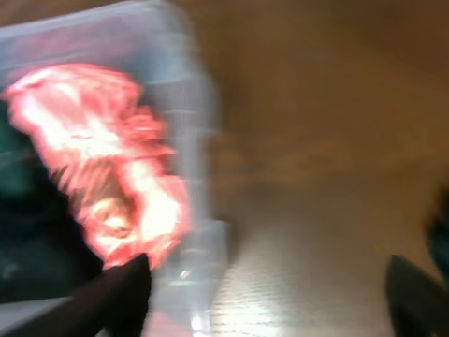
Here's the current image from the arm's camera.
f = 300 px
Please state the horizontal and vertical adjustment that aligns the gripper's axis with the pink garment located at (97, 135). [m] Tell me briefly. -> Move the gripper 0.179 m left and 0.029 m down.
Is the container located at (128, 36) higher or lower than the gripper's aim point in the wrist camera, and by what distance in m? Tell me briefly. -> Estimate: 0.063 m up.
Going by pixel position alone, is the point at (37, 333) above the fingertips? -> No.
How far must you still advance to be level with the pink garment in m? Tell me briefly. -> Roughly 0.225 m.
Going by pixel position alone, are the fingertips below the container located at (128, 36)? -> Yes.
